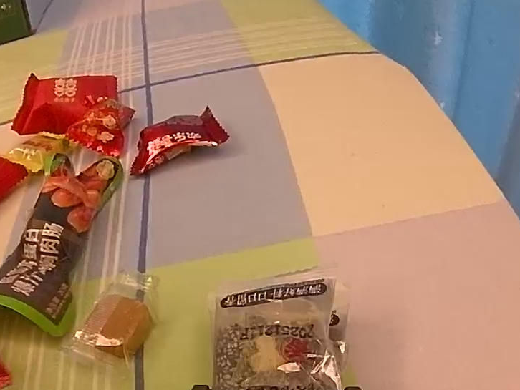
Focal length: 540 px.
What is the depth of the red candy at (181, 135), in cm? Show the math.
True size ≈ 4.7 cm
Edge pixels: (137, 152), (218, 122)
Size in pixels = √((218 − 137)² + (152 − 122)²) = 86 px
Depth = focal length × true size / size in pixels = 540 × 4.7 / 86 = 29.5 cm
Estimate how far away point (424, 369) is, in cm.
18.6
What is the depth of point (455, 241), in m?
0.229
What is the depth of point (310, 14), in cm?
42.9
